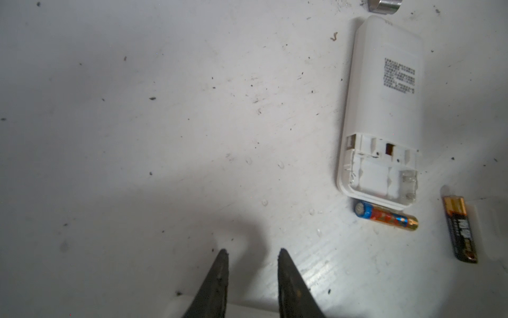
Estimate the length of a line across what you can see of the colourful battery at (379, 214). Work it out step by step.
Actual span ≈ 4.4 cm
Edge pixels: (354, 207), (418, 225)
Span in pixels = √((418 - 354)² + (225 - 207)²) = 66 px
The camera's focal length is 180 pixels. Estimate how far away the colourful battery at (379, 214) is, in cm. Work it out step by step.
Depth = focal length · actual span / span in pixels = 180 · 4.4 / 66 = 12.0 cm
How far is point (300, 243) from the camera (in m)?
0.11
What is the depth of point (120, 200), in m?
0.09
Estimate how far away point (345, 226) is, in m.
0.12
